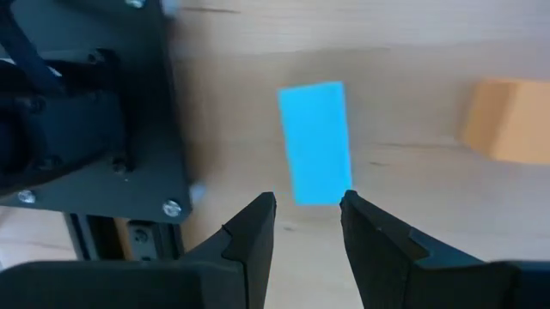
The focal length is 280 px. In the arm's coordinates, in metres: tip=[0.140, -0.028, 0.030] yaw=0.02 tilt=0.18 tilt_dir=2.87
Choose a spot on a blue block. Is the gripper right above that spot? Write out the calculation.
Blue block: at (317, 142)
Where the gripper would land: (309, 176)
Gap right in the image ≈ 0.003 m
Gap up in the image ≈ 0.018 m
Image right, in the arm's axes = (cos(yaw), sin(yaw)) = (cos(0.02), sin(0.02)) = (1.000, 0.020)
Image up, in the arm's axes = (-sin(yaw), cos(yaw)) = (-0.020, 1.000)
Move = gap right × image right + gap up × image up = 0.003 × (1.000, 0.020) + 0.018 × (-0.020, 1.000) = (0.003, 0.018) m
New position = tip + move = (0.140, -0.028) + (0.003, 0.018) = (0.143, -0.010) m
Length of the move = √(0.003² + 0.018²) = 0.018 m
Lined up (within 0.02 m)? 0.018 < 0.02, so yes
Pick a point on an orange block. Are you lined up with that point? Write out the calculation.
Orange block: at (507, 121)
Where the gripper would land: (309, 176)
Gap right in the image ≈ 0.079 m
Gap up in the image ≈ 0.031 m
Image right, in the arm's axes = (cos(yaw), sin(yaw)) = (cos(0.02), sin(0.02)) = (1.000, 0.020)
Image up, in the arm's axes = (-sin(yaw), cos(yaw)) = (-0.020, 1.000)
Move = gap right × image right + gap up × image up = 0.079 × (1.000, 0.020) + 0.031 × (-0.020, 1.000) = (0.078, 0.033) m
New position = tip + move = (0.140, -0.028) + (0.078, 0.033) = (0.218, 0.005) m
Length of the move = √(0.078² + 0.033²) = 0.085 m
Lined up (within 0.02 m)? 0.085 ≥ 0.02, so no
